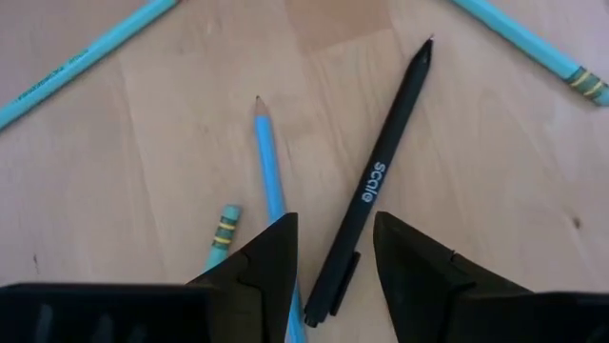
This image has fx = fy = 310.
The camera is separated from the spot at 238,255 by 7cm.
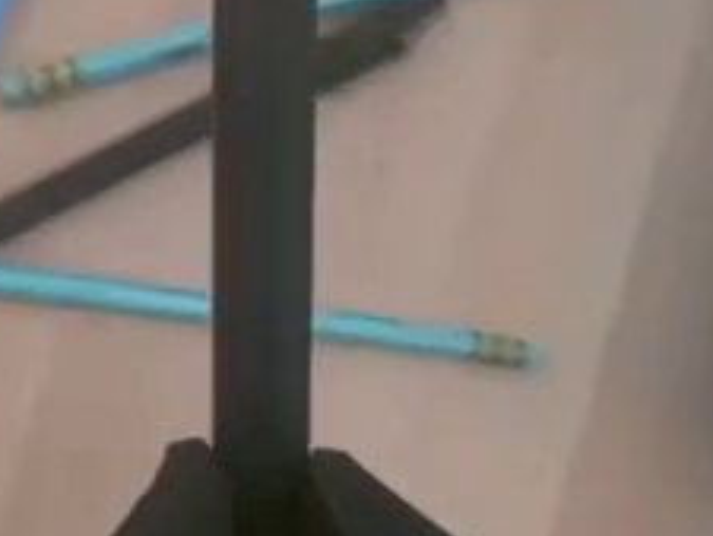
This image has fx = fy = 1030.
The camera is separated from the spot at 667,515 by 29cm.
